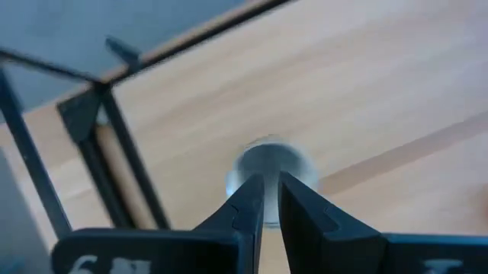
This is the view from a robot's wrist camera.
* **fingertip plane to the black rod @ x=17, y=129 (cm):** 23.7
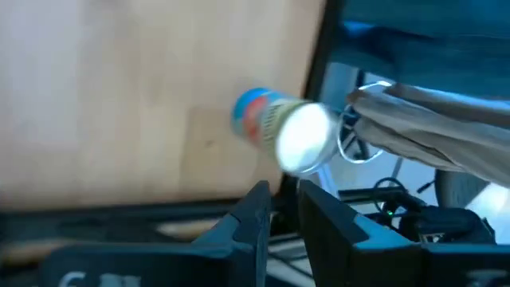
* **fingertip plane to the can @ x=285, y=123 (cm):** 10.8
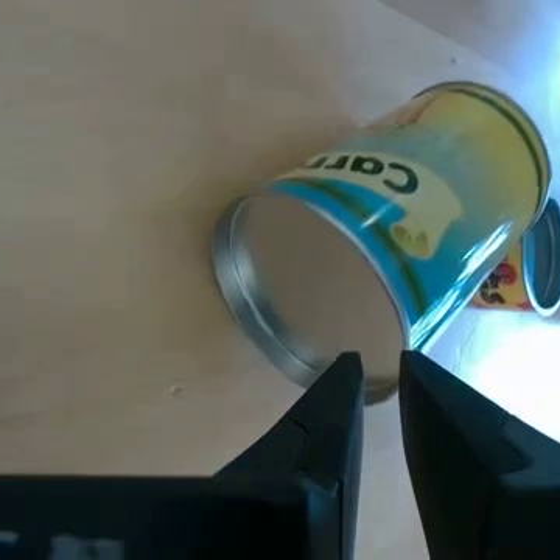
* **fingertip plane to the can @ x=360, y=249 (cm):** 1.2
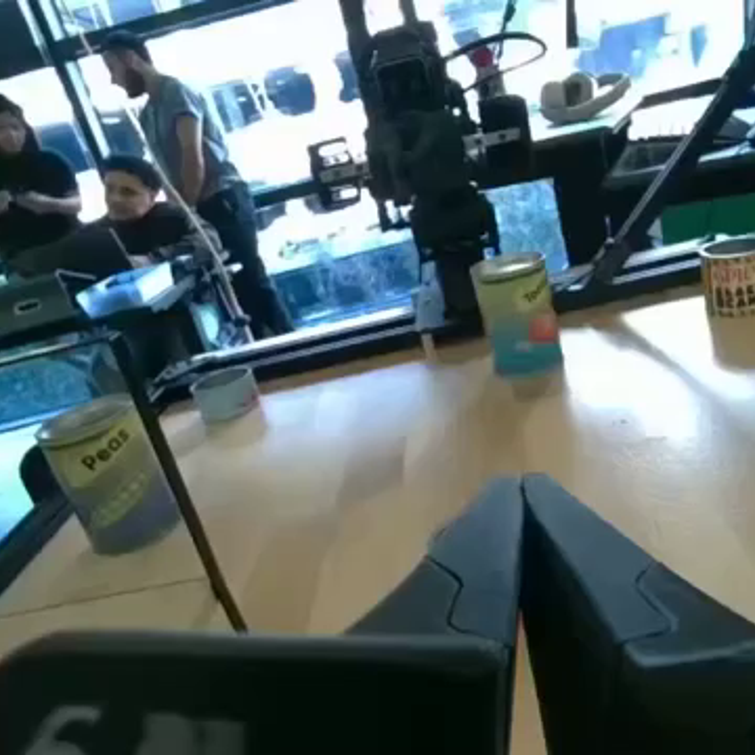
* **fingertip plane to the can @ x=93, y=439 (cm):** 31.9
